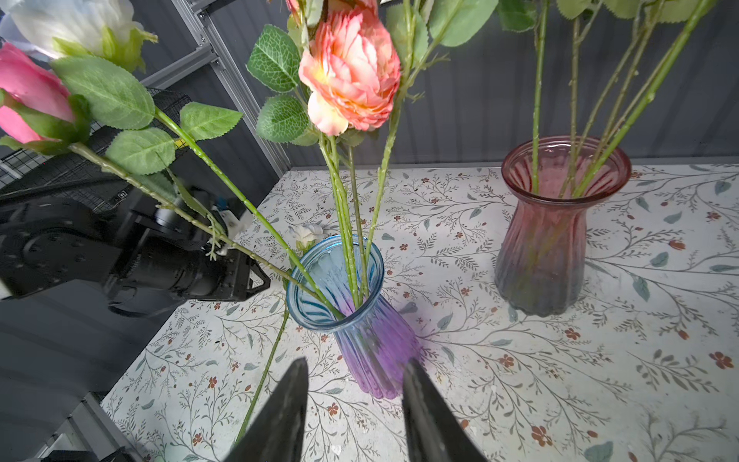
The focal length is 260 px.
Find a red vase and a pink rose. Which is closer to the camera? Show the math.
Red vase: pixel (540, 265), depth ≈ 30.0 cm
Pink rose: pixel (350, 68), depth ≈ 15.2 cm
Depths: 15.2 < 30.0
Closer to the camera: pink rose
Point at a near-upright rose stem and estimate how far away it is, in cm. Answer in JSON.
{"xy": [160, 114], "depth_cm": 20.3}
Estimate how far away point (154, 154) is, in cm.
20.8
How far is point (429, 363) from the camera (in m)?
0.374
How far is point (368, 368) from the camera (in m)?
0.299
